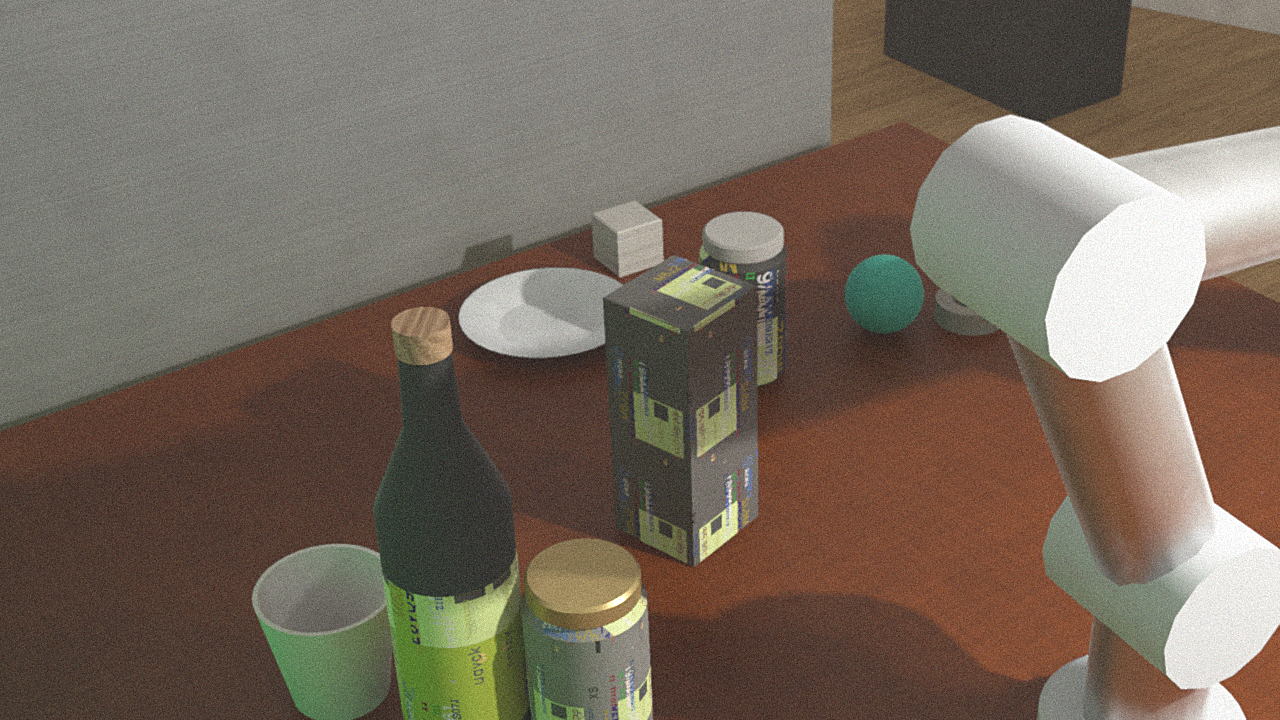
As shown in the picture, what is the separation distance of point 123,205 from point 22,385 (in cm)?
18.1

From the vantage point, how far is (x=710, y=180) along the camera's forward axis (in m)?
1.865

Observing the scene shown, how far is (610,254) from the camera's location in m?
1.546

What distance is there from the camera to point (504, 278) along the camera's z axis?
152.0 centimetres

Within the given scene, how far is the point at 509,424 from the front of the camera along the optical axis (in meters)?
1.355

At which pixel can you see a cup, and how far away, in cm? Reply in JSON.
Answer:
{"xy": [324, 603], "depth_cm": 111.3}

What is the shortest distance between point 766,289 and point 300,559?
0.430 m

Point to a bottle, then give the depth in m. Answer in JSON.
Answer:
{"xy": [447, 546], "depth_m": 0.928}

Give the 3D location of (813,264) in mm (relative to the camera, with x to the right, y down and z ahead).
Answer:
(154, -85, 1553)

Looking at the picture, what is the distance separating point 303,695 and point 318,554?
0.088 metres

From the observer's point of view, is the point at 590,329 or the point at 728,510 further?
the point at 590,329

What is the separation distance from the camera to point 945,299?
4.772 ft

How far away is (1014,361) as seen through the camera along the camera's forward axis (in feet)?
4.607

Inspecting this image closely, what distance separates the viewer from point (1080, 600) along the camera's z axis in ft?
3.162

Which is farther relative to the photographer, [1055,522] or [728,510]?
[728,510]

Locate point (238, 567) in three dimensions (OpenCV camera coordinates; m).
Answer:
(-0.280, 0.145, 1.216)

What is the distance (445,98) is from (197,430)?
0.434 meters

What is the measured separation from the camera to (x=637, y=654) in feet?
3.211

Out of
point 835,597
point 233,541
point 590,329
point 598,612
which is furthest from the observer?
point 590,329
